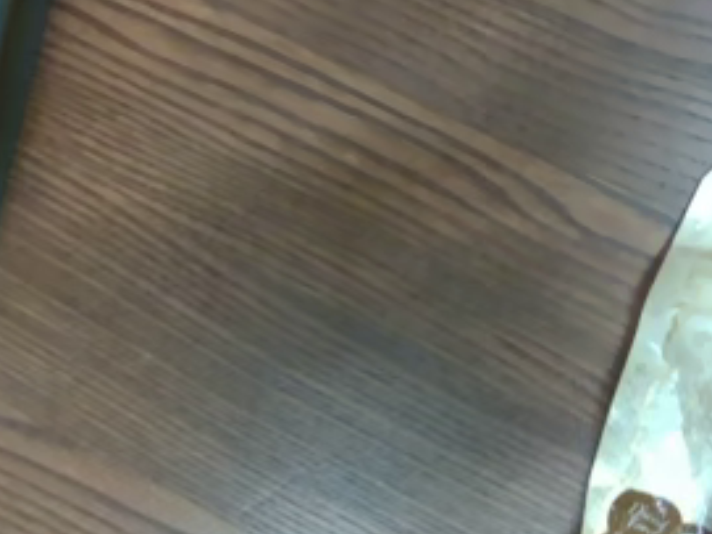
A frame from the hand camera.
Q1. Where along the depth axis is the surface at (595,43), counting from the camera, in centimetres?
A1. 25.3 centimetres

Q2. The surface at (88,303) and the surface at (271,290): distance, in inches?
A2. 2.7 inches

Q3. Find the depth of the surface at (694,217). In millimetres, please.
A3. 249 millimetres

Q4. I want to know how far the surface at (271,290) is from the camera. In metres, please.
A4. 0.289 metres

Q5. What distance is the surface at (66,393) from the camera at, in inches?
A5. 12.4 inches

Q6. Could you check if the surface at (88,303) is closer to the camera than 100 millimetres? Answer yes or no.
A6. no

